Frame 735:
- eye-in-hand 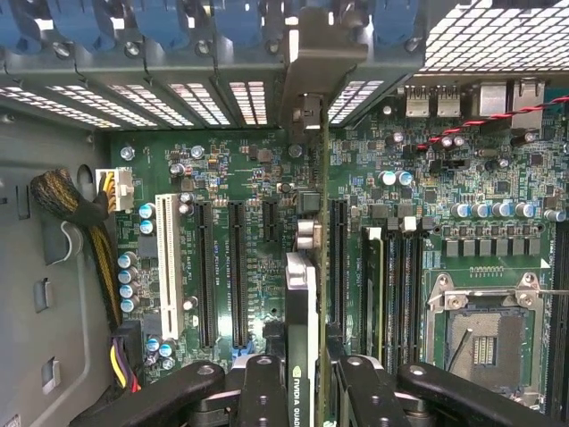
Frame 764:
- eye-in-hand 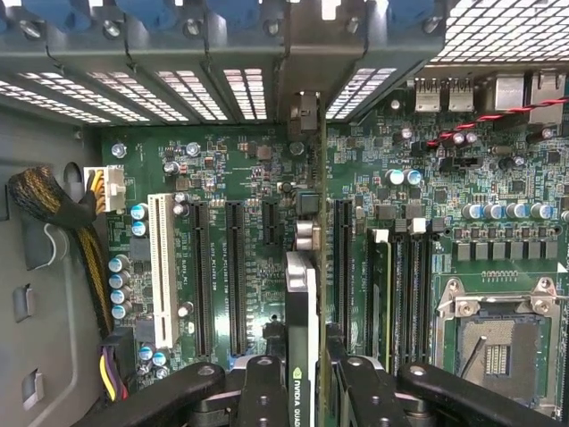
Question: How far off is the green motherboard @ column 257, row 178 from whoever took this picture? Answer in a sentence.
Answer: From the lens, the green motherboard @ column 257, row 178 is about 20.2 cm away.

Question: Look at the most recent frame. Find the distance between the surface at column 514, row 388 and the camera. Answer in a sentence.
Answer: The range from the camera to the surface at column 514, row 388 is 21.5 cm.

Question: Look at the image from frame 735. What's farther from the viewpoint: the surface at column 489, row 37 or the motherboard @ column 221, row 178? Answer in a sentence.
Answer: Given the surface at column 489, row 37 and the motherboard @ column 221, row 178, the farther one from the lens is the motherboard @ column 221, row 178.

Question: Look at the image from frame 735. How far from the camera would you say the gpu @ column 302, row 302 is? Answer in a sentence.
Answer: The gpu @ column 302, row 302 appears at a camera distance of 13.5 cm.

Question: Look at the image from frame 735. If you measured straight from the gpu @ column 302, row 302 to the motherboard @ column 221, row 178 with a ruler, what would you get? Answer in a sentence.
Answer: The distance separating the gpu @ column 302, row 302 and the motherboard @ column 221, row 178 is roughly 10.6 cm.

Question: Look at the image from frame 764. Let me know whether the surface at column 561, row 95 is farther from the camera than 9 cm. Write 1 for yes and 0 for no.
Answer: 1

